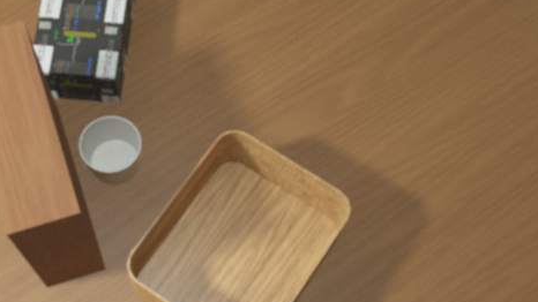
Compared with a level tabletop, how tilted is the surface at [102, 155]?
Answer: Approximately 1 deg.
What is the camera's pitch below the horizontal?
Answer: Approximately 65 deg.
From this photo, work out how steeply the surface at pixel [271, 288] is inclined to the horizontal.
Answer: Approximately 0 deg.
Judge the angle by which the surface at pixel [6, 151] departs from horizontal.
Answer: Approximately 0 deg.
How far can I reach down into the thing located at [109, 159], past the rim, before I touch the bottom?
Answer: Approximately 41 mm.
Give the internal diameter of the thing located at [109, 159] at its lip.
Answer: Approximately 58 mm.
